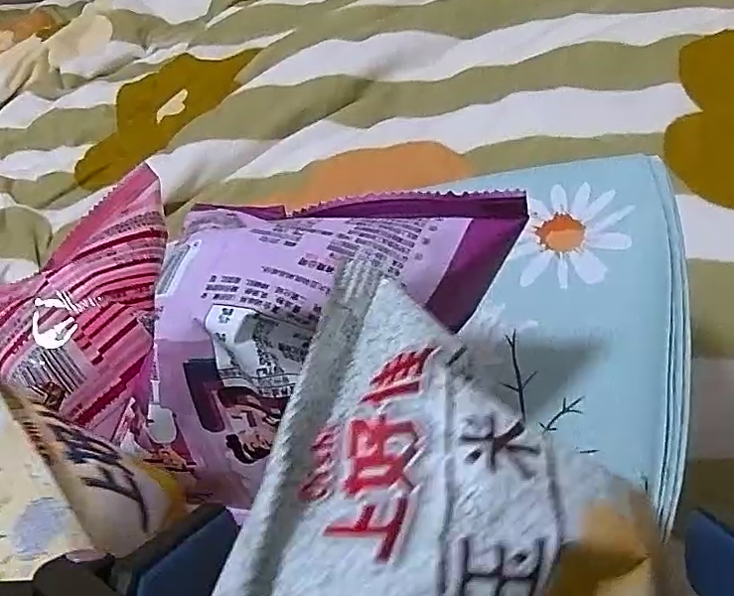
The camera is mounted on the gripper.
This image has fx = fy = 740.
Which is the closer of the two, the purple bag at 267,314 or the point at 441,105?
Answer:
purple bag at 267,314
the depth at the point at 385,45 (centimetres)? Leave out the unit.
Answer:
72.1
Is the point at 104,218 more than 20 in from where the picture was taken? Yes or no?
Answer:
no
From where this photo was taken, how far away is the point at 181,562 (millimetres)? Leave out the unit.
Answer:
108
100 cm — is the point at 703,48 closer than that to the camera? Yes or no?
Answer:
yes
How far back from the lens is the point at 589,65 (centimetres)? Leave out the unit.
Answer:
61.3
